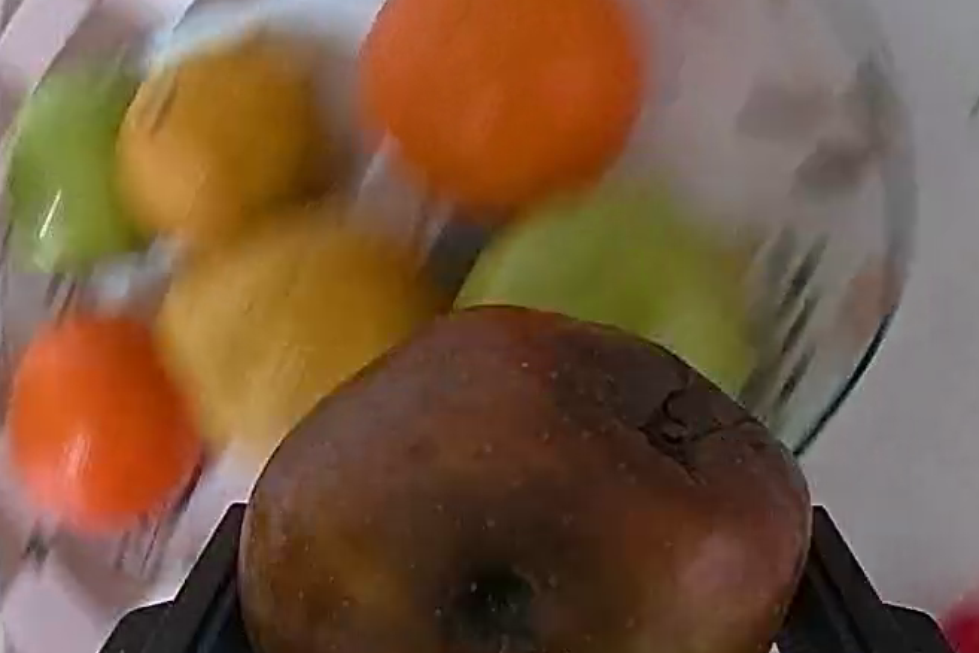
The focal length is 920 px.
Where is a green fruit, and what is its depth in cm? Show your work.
Position in the image: (617, 257)
Endpoints: (505, 229), (745, 307)
Size in pixels = √((745 − 505)² + (307 − 229)²) = 252 px
True size ≈ 4.8 cm
Depth = focal length × true size ÷ size in pixels = 920 × 4.8 ÷ 252 = 17.5 cm
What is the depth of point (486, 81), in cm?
18.2
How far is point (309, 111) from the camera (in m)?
0.221
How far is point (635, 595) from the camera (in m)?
0.077
